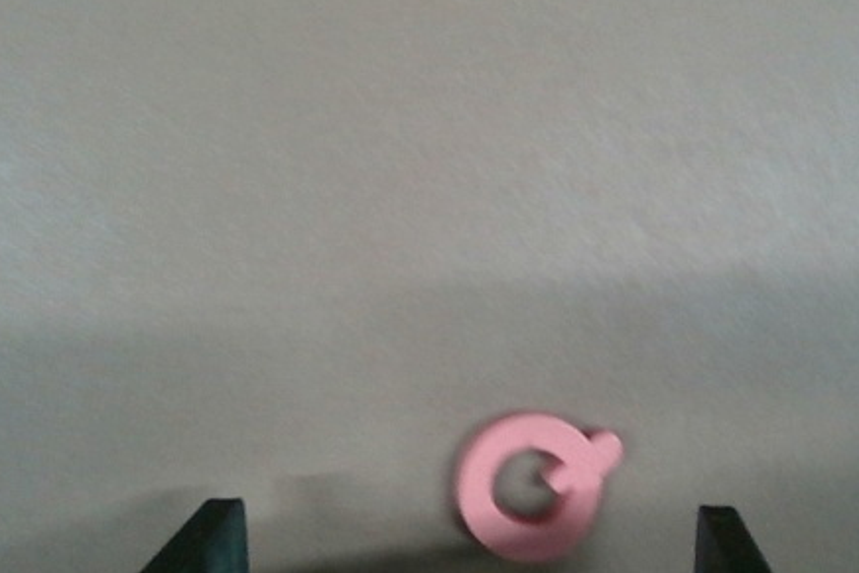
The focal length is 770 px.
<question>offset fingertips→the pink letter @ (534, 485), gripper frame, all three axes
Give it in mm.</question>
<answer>right: 14 mm, then up: 7 mm, then forward: 16 mm</answer>
